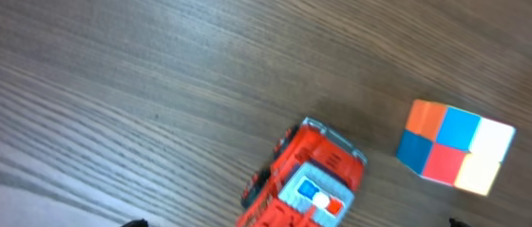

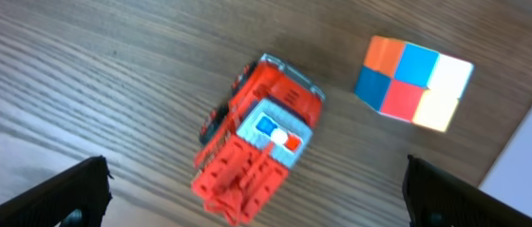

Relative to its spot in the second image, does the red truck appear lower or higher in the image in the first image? Lower
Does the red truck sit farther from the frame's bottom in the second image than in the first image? Yes
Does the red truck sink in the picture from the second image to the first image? Yes
